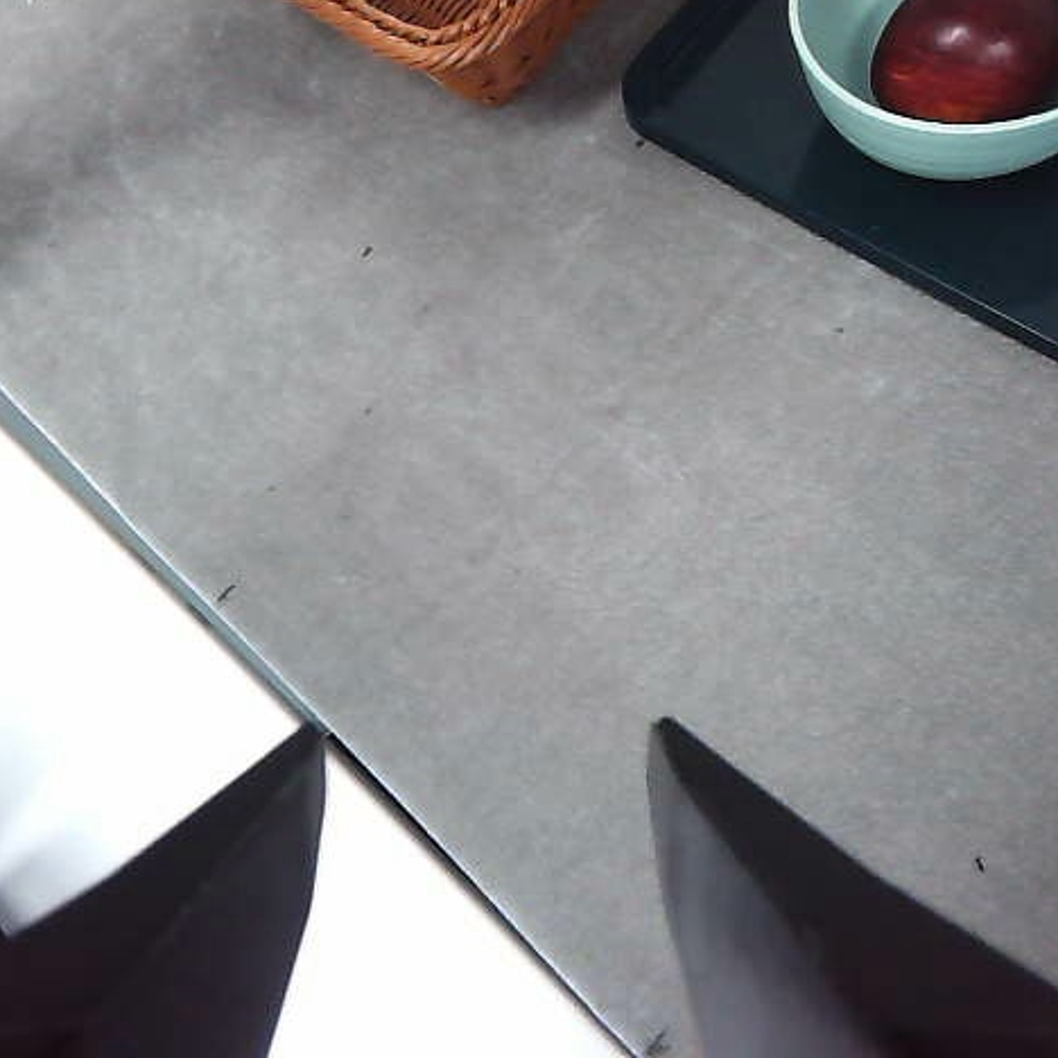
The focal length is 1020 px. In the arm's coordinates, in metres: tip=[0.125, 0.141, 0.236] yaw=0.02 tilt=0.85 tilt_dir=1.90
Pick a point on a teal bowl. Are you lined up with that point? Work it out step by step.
Teal bowl: at (837, 7)
Going straight down, the gripper lands at: (710, 894)
Offset right in the image: about 0.074 m
Offset up in the image: about 0.298 m
Image right, in the arm's axes = (cos(yaw), sin(yaw)) = (cos(0.02), sin(0.02)) = (1.000, 0.020)
Image up, in the arm's axes = (-sin(yaw), cos(yaw)) = (-0.020, 1.000)
Move = offset right * image right + offset up * image up = 0.074 * (1.000, 0.020) + 0.298 * (-0.020, 1.000) = (0.068, 0.299) m
New position = tip + move = (0.125, 0.141) + (0.068, 0.299) = (0.193, 0.440) m
Distance to move = sqrt(0.068^2 + 0.299^2) = 0.307 m
Lined up (within 0.02 m)? 0.307 >= 0.02, so no
